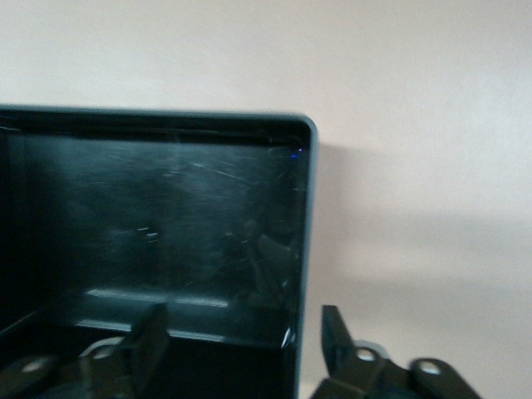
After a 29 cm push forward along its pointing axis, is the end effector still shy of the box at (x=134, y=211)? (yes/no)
no
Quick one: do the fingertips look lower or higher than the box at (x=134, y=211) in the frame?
lower
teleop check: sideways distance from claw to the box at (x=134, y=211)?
11.8 cm to the left
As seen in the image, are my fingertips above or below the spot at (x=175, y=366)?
above
